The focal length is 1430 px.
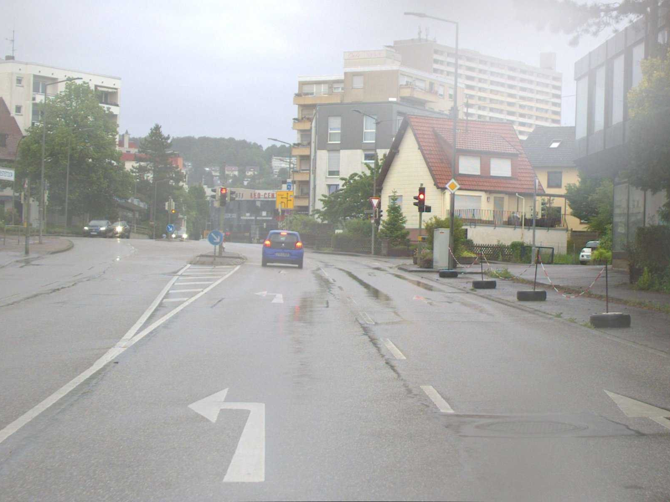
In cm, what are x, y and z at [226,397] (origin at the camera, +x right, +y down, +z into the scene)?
(-96, 128, 1268)

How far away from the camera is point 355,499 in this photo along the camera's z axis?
8010 mm

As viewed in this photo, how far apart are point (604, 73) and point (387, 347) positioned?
3125 centimetres

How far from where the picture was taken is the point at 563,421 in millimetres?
11263

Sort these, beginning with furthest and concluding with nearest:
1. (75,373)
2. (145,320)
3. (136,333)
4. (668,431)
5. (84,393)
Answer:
1. (145,320)
2. (136,333)
3. (75,373)
4. (84,393)
5. (668,431)

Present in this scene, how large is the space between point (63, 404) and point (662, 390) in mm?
5597

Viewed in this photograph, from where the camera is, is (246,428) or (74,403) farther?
(74,403)

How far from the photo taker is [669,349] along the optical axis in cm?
1801

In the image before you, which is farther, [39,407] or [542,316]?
[542,316]

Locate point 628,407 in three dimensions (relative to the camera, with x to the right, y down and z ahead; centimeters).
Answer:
(250, 133, 1221)

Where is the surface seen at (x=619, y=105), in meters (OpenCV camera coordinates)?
(8.95, -4.56, 45.02)

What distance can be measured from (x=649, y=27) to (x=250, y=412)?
26.5m

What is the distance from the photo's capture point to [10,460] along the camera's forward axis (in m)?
9.27

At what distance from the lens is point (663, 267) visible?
35081mm

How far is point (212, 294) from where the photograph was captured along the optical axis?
30.1m

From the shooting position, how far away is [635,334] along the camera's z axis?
802 inches

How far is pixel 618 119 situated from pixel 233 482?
3807cm

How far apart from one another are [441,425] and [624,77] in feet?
117

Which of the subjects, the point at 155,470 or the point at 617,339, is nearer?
the point at 155,470

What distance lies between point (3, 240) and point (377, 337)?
44155mm

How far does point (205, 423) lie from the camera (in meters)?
11.0

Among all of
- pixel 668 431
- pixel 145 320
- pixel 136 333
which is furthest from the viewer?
pixel 145 320

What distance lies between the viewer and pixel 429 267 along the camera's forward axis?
5313 cm
